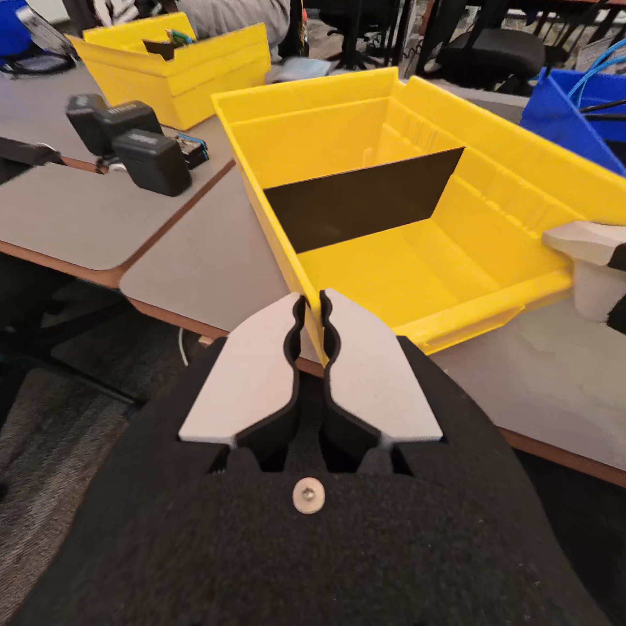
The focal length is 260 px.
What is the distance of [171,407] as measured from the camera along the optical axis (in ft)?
0.228

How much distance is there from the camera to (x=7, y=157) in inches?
16.28

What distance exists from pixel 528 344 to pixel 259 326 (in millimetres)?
256

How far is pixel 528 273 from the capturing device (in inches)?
8.65

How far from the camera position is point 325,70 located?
0.613m

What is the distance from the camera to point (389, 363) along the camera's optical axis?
0.083 meters

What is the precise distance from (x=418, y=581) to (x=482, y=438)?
0.035m

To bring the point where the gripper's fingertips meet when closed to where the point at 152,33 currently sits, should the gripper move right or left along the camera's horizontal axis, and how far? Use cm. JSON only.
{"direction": "left", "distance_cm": 32.6}

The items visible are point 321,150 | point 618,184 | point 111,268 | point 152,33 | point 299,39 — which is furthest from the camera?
point 299,39

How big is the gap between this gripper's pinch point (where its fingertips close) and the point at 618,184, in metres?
0.202

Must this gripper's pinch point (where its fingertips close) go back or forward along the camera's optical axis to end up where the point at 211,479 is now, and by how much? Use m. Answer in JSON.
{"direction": "back", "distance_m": 0.092}

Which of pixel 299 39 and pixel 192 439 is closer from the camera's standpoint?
pixel 192 439

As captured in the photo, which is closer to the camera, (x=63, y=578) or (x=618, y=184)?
(x=63, y=578)

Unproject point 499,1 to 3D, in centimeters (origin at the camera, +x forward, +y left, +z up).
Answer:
(106.4, -75.7, 126.1)

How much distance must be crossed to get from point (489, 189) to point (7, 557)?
121.8cm

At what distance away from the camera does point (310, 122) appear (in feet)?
0.977

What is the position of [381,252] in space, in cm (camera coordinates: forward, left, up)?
(27.5, -7.1, 6.3)

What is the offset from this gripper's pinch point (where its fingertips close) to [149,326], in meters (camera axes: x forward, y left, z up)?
(0.866, 0.626, -0.060)

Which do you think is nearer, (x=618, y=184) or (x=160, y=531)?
(x=160, y=531)

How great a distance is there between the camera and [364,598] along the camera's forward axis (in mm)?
38

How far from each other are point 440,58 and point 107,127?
5.467 ft

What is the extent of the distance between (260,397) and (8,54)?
3.618 ft

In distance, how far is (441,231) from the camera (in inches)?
11.32

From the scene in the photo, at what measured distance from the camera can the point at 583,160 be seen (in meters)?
0.175

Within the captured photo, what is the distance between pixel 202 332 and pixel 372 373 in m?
0.219

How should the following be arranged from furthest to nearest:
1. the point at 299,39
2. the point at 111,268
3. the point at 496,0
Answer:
the point at 496,0 > the point at 299,39 > the point at 111,268

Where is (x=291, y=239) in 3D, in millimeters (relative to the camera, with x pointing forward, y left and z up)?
(255, 21, 72)
